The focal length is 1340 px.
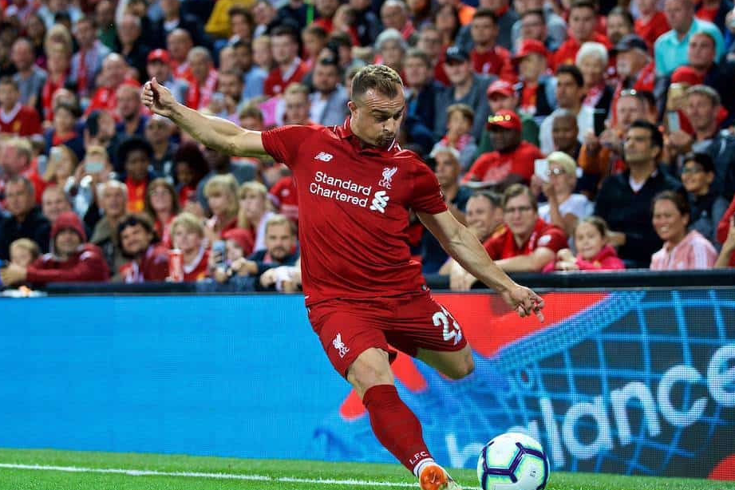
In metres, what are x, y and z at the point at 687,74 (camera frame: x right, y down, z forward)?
(2.96, -1.58, 12.43)

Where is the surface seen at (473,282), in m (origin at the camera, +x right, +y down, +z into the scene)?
(0.80, 0.28, 10.15)

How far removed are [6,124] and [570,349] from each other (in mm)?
11412

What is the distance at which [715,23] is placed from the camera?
530 inches

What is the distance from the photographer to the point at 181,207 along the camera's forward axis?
14.1 m

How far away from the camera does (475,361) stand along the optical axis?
10.0 m

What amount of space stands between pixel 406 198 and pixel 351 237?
0.37 metres

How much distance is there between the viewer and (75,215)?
13289 millimetres

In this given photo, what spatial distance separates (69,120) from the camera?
17261mm

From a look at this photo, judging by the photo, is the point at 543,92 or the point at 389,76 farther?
the point at 543,92

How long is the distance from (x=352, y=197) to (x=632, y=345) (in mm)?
2849

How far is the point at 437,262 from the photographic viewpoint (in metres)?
11.6

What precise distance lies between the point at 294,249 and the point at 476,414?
8.78 ft

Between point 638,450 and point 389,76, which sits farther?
point 638,450

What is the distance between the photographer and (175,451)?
444 inches

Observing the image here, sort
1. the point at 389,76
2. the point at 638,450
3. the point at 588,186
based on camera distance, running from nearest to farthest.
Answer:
the point at 389,76 < the point at 638,450 < the point at 588,186

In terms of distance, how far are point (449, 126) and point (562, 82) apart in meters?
1.27

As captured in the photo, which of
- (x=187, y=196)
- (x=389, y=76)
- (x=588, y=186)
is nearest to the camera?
(x=389, y=76)

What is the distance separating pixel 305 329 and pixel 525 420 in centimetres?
203

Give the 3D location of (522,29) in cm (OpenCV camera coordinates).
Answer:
(165, -229, 1426)

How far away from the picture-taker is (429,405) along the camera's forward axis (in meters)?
10.2

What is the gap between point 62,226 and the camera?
13.0m

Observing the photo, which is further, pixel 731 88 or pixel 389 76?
pixel 731 88
